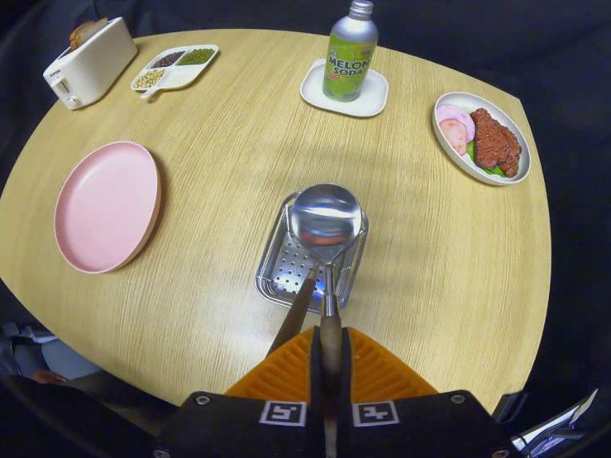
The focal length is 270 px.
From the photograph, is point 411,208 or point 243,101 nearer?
point 411,208

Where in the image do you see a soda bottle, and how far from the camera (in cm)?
(351, 51), 25.9 cm

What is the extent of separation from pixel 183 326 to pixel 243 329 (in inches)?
3.06

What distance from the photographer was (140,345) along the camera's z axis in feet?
0.912

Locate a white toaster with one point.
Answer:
[88,64]

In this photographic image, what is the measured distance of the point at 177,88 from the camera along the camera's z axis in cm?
37.8

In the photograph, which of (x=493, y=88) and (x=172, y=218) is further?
(x=493, y=88)

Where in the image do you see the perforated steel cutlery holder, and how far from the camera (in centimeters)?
(293, 269), 29.8 centimeters

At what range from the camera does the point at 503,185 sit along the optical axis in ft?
1.116

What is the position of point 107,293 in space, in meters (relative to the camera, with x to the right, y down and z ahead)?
(-0.279, 0.105, 0.294)

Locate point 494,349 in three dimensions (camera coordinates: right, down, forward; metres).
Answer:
(0.253, 0.196, 0.271)

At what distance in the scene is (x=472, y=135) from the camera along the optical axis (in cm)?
35.5

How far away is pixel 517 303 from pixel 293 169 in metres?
0.387

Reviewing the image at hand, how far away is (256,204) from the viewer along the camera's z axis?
1.080 ft

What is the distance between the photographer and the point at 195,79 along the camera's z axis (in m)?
0.398

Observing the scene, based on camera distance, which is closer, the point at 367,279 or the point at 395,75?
the point at 367,279

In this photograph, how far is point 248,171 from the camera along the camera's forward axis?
34.2cm

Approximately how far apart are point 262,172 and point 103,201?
249 millimetres

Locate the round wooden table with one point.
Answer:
(426, 276)

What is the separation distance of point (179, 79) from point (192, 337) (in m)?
0.477

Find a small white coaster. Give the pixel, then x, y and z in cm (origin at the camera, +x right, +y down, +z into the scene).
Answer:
[365, 104], at (9.0, -22.3, 37.5)

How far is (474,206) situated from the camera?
1.084 ft

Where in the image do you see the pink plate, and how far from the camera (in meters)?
(107, 206), 0.316 meters
